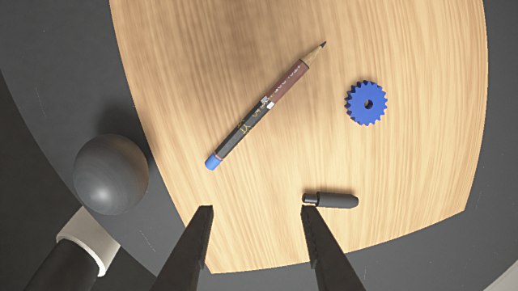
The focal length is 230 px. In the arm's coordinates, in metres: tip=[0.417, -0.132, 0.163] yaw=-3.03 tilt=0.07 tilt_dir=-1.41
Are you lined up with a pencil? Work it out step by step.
Pencil: at (262, 107)
Where the gripper would land: (257, 158)
Gap right in the image ~ 0.004 m
Gap up in the image ~ 0.046 m
Image right, in the arm's axes = (cos(yaw), sin(yaw)) = (cos(-3.03), sin(-3.03)) = (-0.994, -0.111)
Image up, in the arm's axes = (-sin(yaw), cos(yaw)) = (0.111, -0.994)
Move = gap right * image right + gap up * image up = 0.004 * (-0.994, -0.111) + 0.046 * (0.111, -0.994) = (0.001, -0.046) m
Target = tip + move = (0.417, -0.132) + (0.001, -0.046) = (0.418, -0.178) m
Length of the move = sqrt(0.001**2 + (-0.046)**2) = 0.046 m
Lined up (within 0.02 m)? 0.046 >= 0.02, so no
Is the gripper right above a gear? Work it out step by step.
Gear: at (372, 104)
Where the gripper would land: (257, 158)
Gap right in the image ~ 0.091 m
Gap up in the image ~ 0.051 m
Image right, in the arm's axes = (cos(yaw), sin(yaw)) = (cos(-3.03), sin(-3.03)) = (-0.994, -0.111)
Image up, in the arm's axes = (-sin(yaw), cos(yaw)) = (0.111, -0.994)
Move = gap right * image right + gap up * image up = 0.091 * (-0.994, -0.111) + 0.051 * (0.111, -0.994) = (-0.085, -0.061) m
Target = tip + move = (0.417, -0.132) + (-0.085, -0.061) = (0.332, -0.193) m
Length of the move = sqrt((-0.085)**2 + (-0.061)**2) = 0.105 m
Lined up (within 0.02 m)? 0.105 >= 0.02, so no
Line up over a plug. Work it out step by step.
Plug: at (331, 200)
Where the gripper would land: (257, 158)
Gap right in the image ~ 0.065 m
Gap up in the image ~ -0.036 m
Image right, in the arm's axes = (cos(yaw), sin(yaw)) = (cos(-3.03), sin(-3.03)) = (-0.994, -0.111)
Image up, in the arm's axes = (-sin(yaw), cos(yaw)) = (0.111, -0.994)
Move = gap right * image right + gap up * image up = 0.065 * (-0.994, -0.111) + (-0.036) * (0.111, -0.994) = (-0.069, 0.029) m
Target = tip + move = (0.417, -0.132) + (-0.069, 0.029) = (0.348, -0.103) m
Length of the move = sqrt((-0.069)**2 + 0.029**2) = 0.075 m
Lined up to begin with (within 0.02 m)? 0.075 >= 0.02, so no
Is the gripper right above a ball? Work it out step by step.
Ball: at (110, 174)
Where the gripper would land: (257, 158)
Gap right in the image ~ -0.101 m
Gap up in the image ~ 0.015 m, ignoring height (the point only appears below the landing spot because of the viewpoint)
Image right, in the arm's axes = (cos(yaw), sin(yaw)) = (cos(-3.03), sin(-3.03)) = (-0.994, -0.111)
Image up, in the arm's axes = (-sin(yaw), cos(yaw)) = (0.111, -0.994)
Move = gap right * image right + gap up * image up = -0.101 * (-0.994, -0.111) + 0.015 * (0.111, -0.994) = (0.102, -0.004) m
Target = tip + move = (0.417, -0.132) + (0.102, -0.004) = (0.519, -0.136) m
Length of the move = sqrt(0.102**2 + (-0.004)**2) = 0.102 m
Lined up (within 0.02 m)? 0.102 >= 0.02, so no
